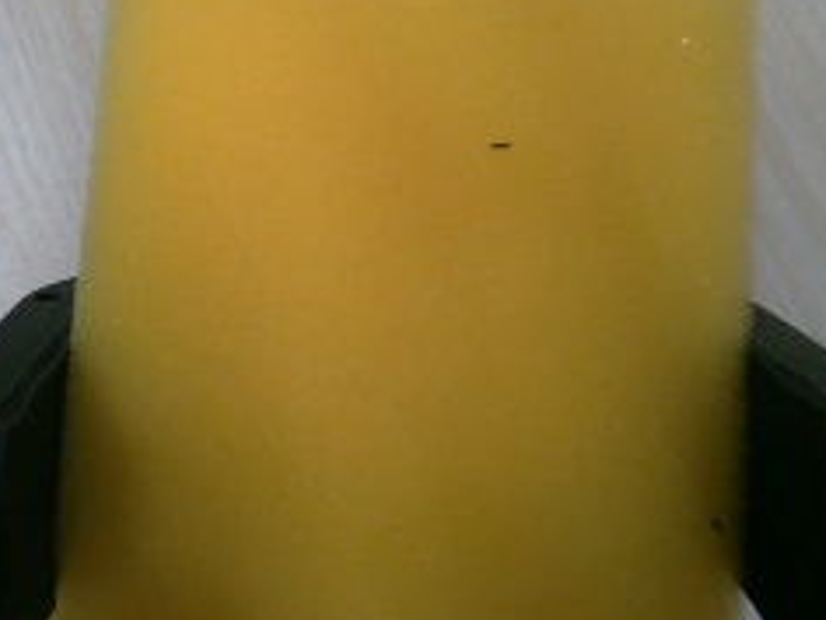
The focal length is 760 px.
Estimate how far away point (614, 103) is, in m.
0.07
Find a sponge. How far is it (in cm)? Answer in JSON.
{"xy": [400, 464], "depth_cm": 7.4}
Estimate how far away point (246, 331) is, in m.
0.07
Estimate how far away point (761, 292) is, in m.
0.12
